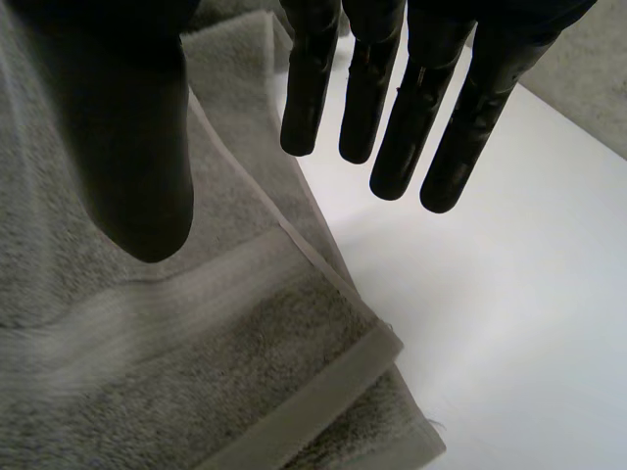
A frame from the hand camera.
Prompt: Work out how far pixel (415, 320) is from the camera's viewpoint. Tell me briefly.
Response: The distance from the camera to pixel (415, 320) is 9.8 inches.

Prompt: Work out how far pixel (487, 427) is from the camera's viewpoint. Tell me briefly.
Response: The distance from the camera to pixel (487, 427) is 8.5 inches.

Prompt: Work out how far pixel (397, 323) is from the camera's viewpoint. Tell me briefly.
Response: The distance from the camera to pixel (397, 323) is 9.6 inches.

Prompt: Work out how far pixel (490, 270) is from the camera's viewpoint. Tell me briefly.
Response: The distance from the camera to pixel (490, 270) is 11.8 inches.

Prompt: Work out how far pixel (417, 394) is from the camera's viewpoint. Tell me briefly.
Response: The distance from the camera to pixel (417, 394) is 8.6 inches.

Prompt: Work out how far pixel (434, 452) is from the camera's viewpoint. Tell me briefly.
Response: The distance from the camera to pixel (434, 452) is 7.8 inches.

